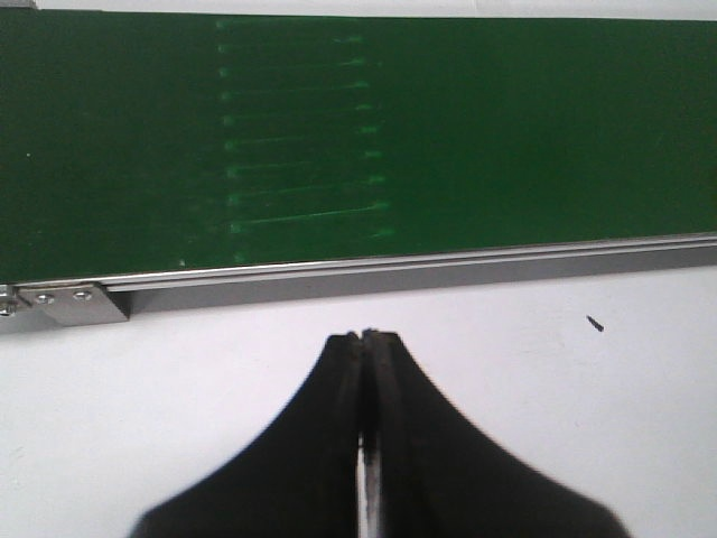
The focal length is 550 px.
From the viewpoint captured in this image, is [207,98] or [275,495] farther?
[207,98]

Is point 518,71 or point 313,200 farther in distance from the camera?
point 518,71

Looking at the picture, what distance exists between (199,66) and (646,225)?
10.11 inches

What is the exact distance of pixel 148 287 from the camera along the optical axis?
263 millimetres

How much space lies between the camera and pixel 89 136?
27.0cm

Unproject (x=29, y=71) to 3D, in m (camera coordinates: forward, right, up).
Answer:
(0.276, -0.165, 0.086)

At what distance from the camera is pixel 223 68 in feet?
0.968

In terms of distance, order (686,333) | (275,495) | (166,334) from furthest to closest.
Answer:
1. (686,333)
2. (166,334)
3. (275,495)

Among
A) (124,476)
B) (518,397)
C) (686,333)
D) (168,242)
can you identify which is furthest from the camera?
(686,333)

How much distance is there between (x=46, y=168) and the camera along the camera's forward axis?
0.855 feet

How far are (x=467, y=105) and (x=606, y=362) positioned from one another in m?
0.182

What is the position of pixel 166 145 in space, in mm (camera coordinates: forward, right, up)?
(275, -96, 49)

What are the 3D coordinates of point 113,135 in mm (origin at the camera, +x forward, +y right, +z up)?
(272, -121, 54)

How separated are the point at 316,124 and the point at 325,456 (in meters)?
0.241

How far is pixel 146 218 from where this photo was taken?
0.260 metres

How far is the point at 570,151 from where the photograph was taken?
31.3cm

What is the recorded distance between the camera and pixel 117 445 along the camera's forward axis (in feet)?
0.936

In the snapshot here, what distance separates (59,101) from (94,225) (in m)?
0.070

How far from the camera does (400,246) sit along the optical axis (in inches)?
10.85

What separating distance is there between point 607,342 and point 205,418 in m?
0.248

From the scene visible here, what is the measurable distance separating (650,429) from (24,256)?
353mm

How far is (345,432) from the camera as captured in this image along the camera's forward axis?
0.259ft

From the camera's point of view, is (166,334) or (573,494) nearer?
(573,494)
